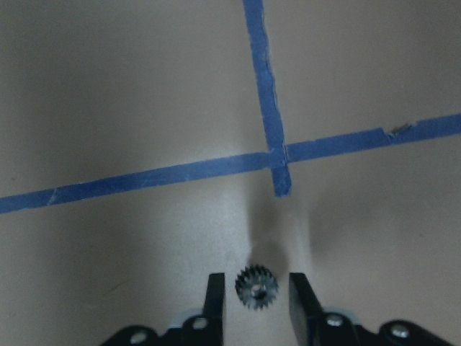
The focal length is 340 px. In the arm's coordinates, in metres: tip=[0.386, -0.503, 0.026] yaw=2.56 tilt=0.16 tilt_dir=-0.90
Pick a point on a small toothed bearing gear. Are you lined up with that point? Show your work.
Small toothed bearing gear: pixel (256, 290)
Going straight down, the gripper lands at: (261, 271)
Gap right in the picture ~ -0.002 m
Gap up in the picture ~ -0.011 m
Picture right, in the arm's axes = (cos(yaw), sin(yaw)) = (cos(2.56), sin(2.56)) = (-0.836, 0.549)
Picture up, in the arm's axes = (-sin(yaw), cos(yaw)) = (-0.549, -0.836)
Move = gap right * picture right + gap up * picture up = -0.002 * (-0.836, 0.549) + (-0.011) * (-0.549, -0.836) = (0.008, 0.008) m
New position = tip + move = (0.386, -0.503) + (0.008, 0.008) = (0.394, -0.495) m
Distance to move = sqrt(0.008**2 + 0.008**2) = 0.011 m
Lined up (within 0.02 m)? 0.011 < 0.02, so yes
